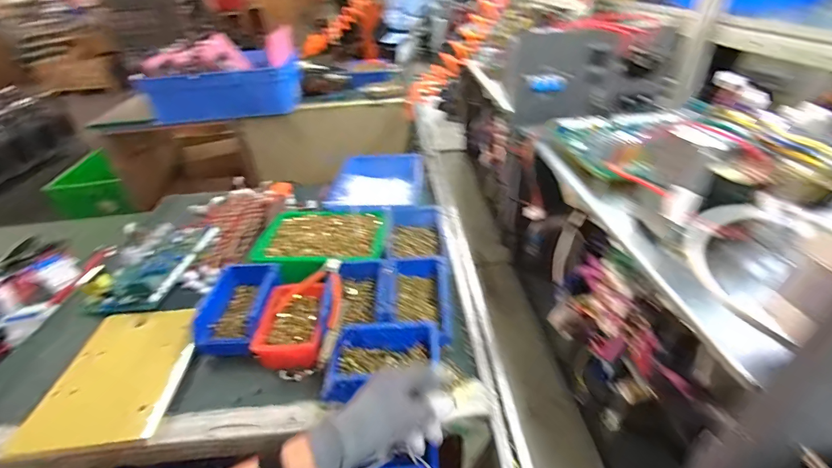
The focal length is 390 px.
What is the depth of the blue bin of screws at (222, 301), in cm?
66.8
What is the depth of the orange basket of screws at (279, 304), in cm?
65.0
